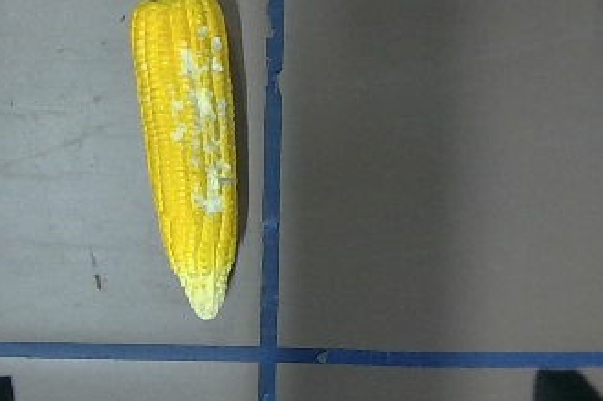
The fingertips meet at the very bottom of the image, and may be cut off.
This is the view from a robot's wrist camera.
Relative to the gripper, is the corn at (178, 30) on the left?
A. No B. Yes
B. Yes
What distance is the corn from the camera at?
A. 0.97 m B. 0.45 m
B. 0.45 m
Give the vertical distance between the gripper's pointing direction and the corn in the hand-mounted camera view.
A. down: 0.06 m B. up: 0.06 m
B. up: 0.06 m
